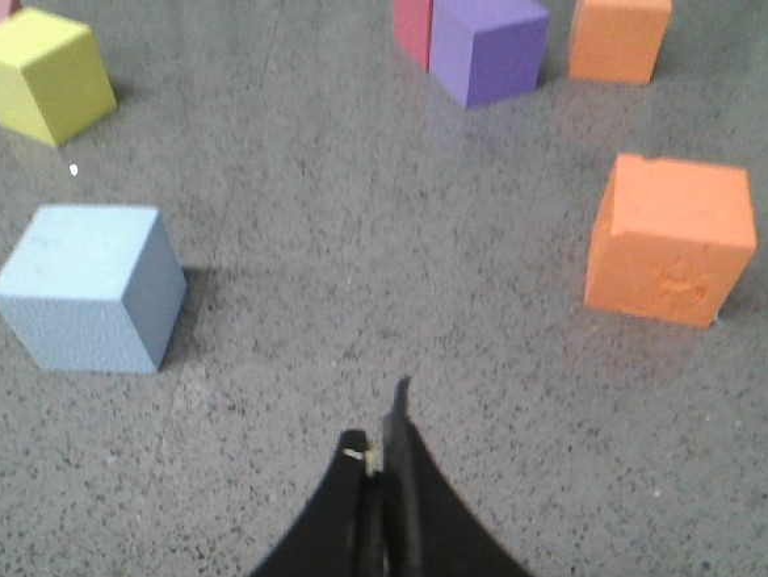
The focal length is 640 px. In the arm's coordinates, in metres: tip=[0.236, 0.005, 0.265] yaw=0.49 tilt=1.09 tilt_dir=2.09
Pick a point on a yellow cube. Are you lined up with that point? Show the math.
Yellow cube: pixel (36, 65)
Going straight down, the gripper lands: below the image
Error right in the image: about -0.219 m
Error up in the image: about 0.332 m
Image right, in the arm's axes = (cos(yaw), sin(yaw)) = (cos(0.49), sin(0.49)) = (0.882, 0.471)
Image up, in the arm's axes = (-sin(yaw), cos(yaw)) = (-0.471, 0.882)
Move = error right * image right + error up * image up = -0.219 * (0.882, 0.471) + 0.332 * (-0.471, 0.882) = (-0.350, 0.190) m
Target = tip + move = (0.236, 0.005) + (-0.350, 0.190) = (-0.114, 0.195) m
Distance to move = sqrt((-0.350)^2 + 0.190^2) = 0.398 m
Lined up (within 0.02 m)? 0.398 >= 0.02, so no
